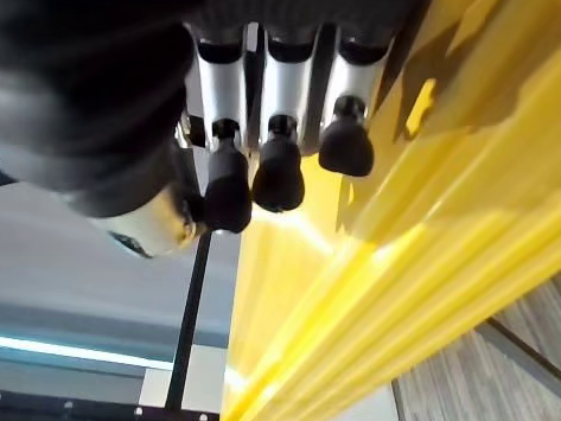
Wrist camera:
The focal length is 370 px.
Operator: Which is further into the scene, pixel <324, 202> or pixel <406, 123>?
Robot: pixel <324, 202>
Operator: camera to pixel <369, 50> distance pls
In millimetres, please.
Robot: about 87 mm
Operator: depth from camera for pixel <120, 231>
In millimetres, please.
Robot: about 77 mm
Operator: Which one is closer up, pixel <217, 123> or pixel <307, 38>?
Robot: pixel <307, 38>
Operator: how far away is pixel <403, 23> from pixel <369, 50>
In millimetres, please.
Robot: about 9 mm
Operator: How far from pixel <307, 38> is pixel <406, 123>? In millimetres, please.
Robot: about 35 mm
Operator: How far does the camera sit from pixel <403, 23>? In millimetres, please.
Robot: about 85 mm
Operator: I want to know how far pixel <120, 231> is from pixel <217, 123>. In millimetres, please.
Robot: about 43 mm
